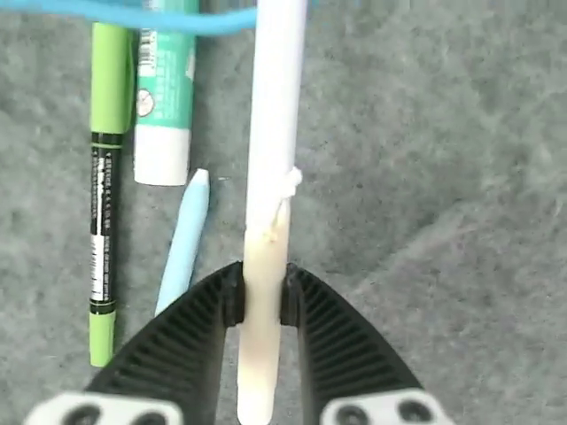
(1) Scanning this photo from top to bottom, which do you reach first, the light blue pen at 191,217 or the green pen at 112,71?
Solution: The green pen
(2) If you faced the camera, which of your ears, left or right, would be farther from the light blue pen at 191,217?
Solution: Left
